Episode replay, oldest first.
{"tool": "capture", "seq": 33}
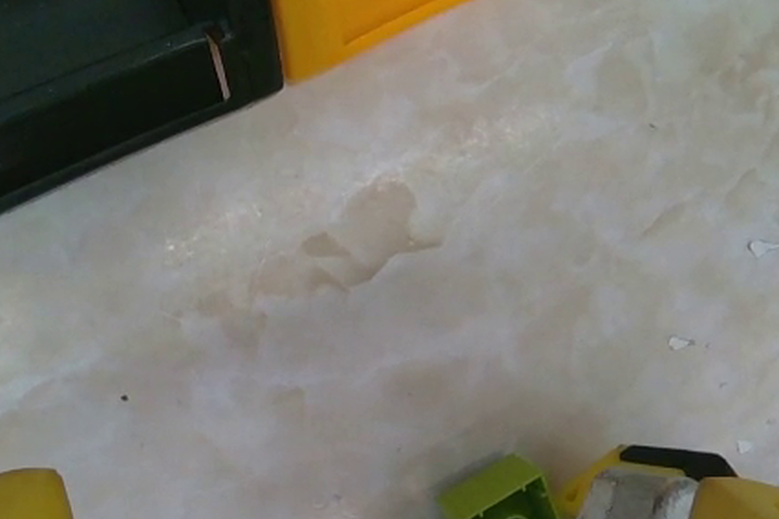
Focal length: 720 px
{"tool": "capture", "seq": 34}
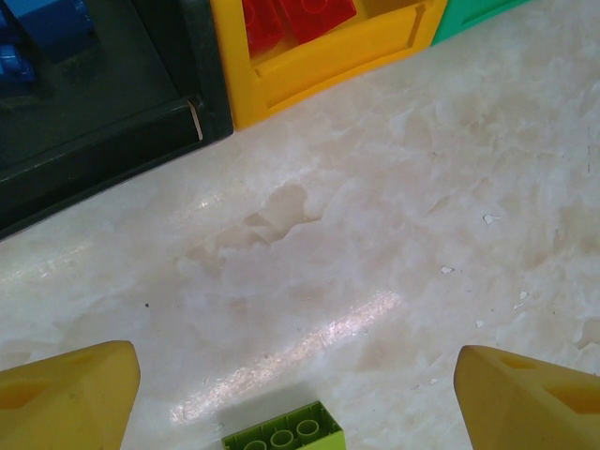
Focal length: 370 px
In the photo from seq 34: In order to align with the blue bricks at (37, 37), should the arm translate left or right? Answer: left
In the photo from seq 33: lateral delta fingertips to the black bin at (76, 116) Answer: left by 6.9 cm
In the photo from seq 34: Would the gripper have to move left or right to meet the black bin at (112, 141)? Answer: left
